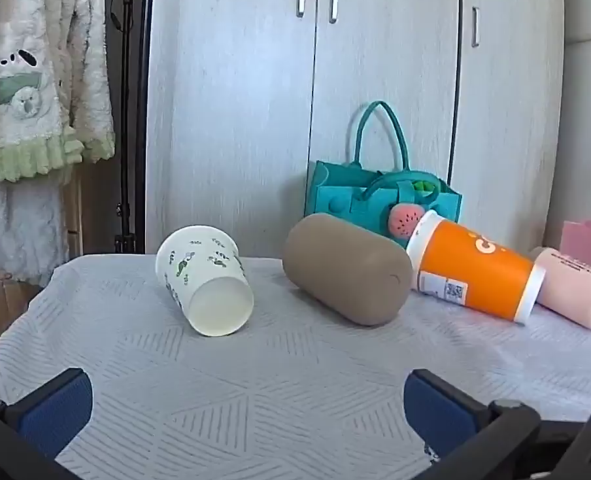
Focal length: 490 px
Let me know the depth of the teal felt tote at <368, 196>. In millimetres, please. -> Approx. 870 millimetres
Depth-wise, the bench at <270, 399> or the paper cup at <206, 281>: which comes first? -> The bench
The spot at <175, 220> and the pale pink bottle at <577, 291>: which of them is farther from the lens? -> The spot at <175, 220>
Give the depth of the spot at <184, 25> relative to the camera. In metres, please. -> Approx. 0.916 metres
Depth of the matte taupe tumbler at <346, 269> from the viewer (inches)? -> Approx. 15.4 inches
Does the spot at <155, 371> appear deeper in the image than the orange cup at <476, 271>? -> Nope
